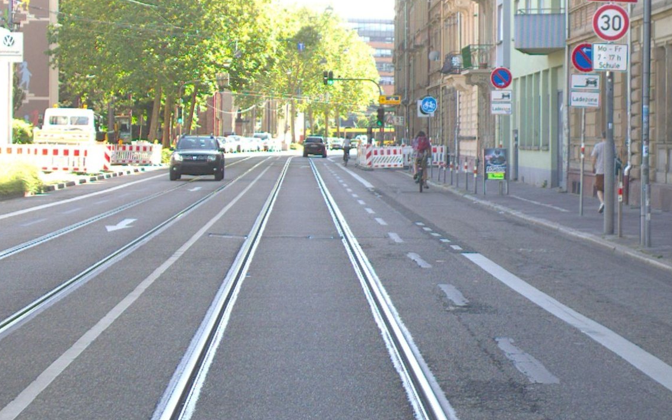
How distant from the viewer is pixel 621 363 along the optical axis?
553 inches

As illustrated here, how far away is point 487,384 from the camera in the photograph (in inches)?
498

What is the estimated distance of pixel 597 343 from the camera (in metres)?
15.5

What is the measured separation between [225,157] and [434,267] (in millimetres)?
47201

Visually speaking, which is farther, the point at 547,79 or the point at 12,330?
the point at 547,79

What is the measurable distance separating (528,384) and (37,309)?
622cm

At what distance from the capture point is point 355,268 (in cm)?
2373

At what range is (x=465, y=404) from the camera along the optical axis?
11818 millimetres

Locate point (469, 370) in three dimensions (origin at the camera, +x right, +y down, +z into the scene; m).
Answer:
(0.88, 1.05, 13.45)

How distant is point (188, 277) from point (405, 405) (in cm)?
1022

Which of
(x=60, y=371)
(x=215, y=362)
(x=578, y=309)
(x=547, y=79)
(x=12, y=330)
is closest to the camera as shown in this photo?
(x=60, y=371)

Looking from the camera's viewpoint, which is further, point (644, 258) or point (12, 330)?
point (644, 258)

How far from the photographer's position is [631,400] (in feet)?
39.7

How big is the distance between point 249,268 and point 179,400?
11.7m

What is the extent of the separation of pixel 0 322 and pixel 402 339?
10.7 feet

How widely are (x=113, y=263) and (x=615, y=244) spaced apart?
950 cm

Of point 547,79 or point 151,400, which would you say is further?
point 547,79

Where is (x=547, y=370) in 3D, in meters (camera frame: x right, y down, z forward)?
(1.40, 1.05, 13.44)

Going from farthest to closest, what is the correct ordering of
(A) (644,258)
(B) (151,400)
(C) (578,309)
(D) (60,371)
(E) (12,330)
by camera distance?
(A) (644,258) > (C) (578,309) > (E) (12,330) > (D) (60,371) > (B) (151,400)

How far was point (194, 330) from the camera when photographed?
15.9m

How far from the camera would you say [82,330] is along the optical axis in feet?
51.5

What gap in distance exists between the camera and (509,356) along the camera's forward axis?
14302 millimetres

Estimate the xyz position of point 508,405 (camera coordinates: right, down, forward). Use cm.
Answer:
(99, 112, 1175)
